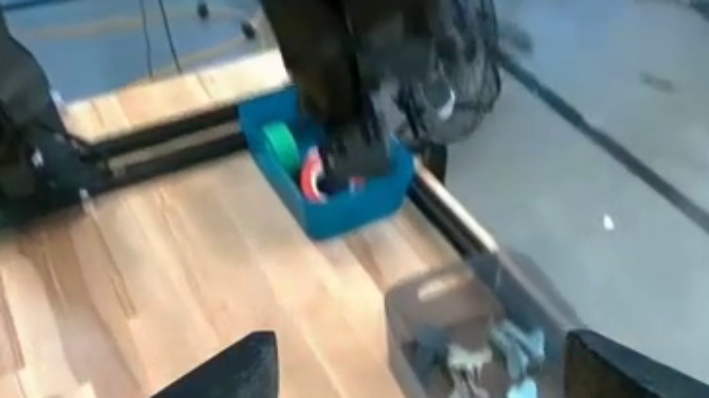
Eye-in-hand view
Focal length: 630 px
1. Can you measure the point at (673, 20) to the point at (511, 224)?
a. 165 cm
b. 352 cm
a
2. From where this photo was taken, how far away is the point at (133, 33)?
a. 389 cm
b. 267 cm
b
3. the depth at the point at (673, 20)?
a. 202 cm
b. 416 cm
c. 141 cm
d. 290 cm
d
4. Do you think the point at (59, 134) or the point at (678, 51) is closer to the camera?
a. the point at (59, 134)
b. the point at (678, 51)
a
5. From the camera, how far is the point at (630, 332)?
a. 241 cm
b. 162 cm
b
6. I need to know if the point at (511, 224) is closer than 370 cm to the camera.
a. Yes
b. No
a
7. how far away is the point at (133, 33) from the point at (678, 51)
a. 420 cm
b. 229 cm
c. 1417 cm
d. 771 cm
b
